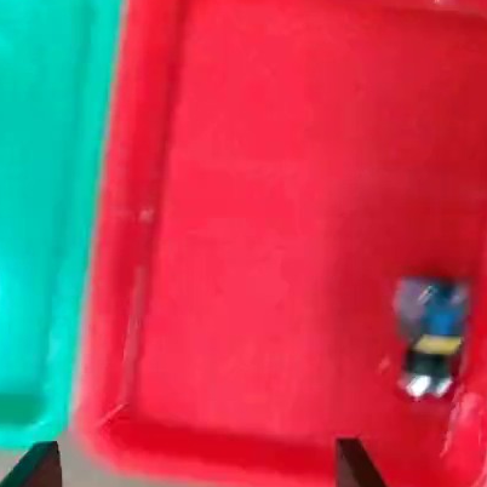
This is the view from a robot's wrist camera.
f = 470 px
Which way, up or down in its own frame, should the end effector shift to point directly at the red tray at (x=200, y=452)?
down

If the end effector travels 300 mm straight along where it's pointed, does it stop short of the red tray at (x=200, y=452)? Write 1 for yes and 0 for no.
0

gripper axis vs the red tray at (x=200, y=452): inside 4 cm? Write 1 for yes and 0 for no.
0

